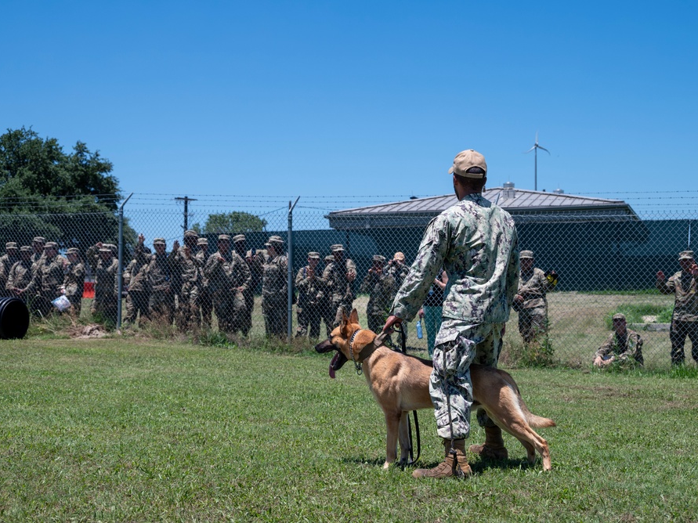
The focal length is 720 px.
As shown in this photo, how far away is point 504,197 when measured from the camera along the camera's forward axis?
33.5m

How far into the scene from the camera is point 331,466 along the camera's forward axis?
4919 mm

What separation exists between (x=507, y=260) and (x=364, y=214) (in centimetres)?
1241

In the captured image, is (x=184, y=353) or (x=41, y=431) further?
(x=184, y=353)

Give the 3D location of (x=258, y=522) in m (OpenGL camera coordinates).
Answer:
(-0.47, -1.37, -3.81)

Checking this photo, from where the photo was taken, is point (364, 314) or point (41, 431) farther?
point (364, 314)

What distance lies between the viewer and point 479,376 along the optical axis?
470 centimetres

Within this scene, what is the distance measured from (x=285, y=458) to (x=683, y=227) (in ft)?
31.6

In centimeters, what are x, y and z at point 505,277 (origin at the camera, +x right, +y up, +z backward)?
(103, -11, -473)

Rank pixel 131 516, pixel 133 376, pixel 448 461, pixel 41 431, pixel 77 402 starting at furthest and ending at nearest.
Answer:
pixel 133 376, pixel 77 402, pixel 41 431, pixel 448 461, pixel 131 516

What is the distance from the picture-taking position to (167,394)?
7.86 meters

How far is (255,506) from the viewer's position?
13.3 ft

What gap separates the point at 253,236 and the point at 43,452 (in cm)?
1145

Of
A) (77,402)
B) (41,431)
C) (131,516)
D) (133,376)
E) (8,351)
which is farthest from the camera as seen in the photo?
(8,351)

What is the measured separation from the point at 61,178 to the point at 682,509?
132 ft

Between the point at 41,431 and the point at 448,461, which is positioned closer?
the point at 448,461

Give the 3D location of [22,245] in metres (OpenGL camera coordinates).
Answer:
(-8.74, 0.43, -19.46)

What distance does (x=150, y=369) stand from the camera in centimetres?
1006

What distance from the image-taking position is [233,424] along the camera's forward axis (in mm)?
6364

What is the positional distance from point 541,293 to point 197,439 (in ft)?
23.9

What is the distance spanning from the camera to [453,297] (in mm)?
4620

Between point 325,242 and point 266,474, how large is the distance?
10452 mm

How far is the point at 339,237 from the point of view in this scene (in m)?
14.7
